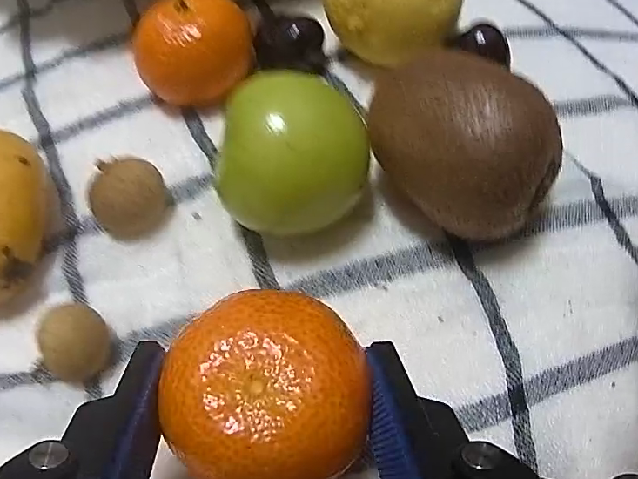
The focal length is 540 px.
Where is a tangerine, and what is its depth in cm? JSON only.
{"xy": [262, 383], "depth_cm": 9.7}
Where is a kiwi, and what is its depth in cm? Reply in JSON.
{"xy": [466, 136], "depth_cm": 13.5}
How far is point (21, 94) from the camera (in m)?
0.231
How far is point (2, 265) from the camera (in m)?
0.151
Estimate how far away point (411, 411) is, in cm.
8.7
